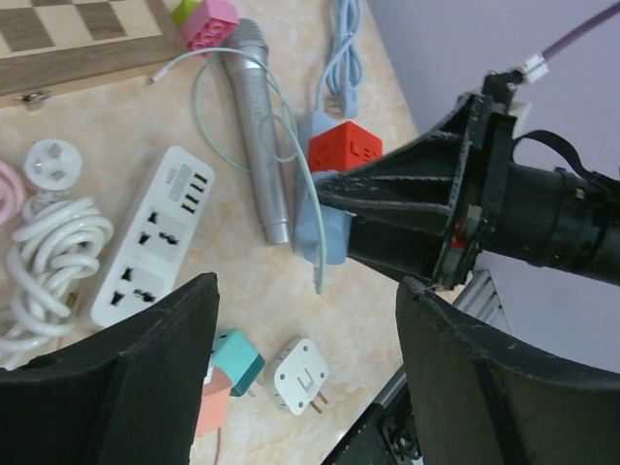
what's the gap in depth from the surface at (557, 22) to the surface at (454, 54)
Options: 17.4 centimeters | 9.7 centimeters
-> 9.7 centimeters
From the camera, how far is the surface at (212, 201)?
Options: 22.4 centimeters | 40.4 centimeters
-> 40.4 centimeters
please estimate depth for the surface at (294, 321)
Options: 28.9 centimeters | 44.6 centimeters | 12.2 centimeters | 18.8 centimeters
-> 44.6 centimeters
